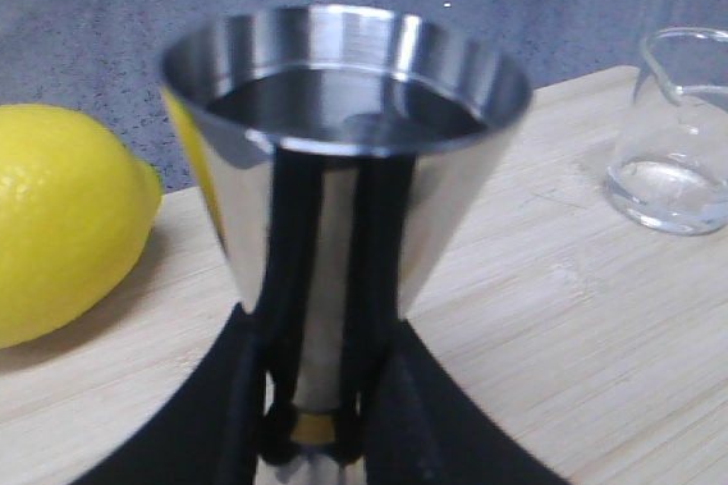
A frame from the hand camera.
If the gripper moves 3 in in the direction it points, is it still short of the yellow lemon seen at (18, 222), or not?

no

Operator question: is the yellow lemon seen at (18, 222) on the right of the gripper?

no

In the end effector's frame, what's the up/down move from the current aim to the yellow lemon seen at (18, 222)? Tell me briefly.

The yellow lemon seen at (18, 222) is 0.2 in up.

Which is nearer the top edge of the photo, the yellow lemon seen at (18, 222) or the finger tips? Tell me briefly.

The yellow lemon seen at (18, 222) is closer to the top edge than the finger tips.

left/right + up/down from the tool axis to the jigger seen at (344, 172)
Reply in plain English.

0.1 in to the right and 2.0 in up to line up with the jigger seen at (344, 172).

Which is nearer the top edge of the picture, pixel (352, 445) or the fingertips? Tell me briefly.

The fingertips are nearer the top of the picture than pixel (352, 445).

